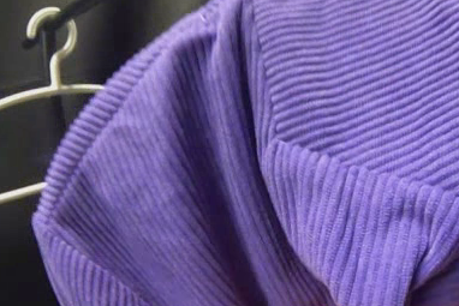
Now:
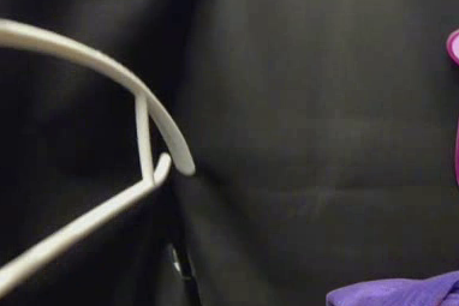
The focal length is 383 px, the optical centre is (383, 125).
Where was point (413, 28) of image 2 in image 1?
hidden
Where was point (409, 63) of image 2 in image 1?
hidden
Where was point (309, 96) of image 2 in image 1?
hidden
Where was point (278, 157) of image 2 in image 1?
hidden
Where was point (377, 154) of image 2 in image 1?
hidden
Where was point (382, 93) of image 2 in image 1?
hidden
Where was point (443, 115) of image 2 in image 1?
hidden
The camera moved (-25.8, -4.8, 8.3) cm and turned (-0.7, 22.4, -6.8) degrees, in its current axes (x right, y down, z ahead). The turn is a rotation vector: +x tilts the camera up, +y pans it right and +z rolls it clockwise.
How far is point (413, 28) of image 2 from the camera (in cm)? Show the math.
Match in image 1: hidden, so can't triangulate
Depth ≈ 42.9 cm
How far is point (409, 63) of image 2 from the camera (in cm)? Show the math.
Match in image 1: hidden, so can't triangulate
Depth ≈ 43.3 cm
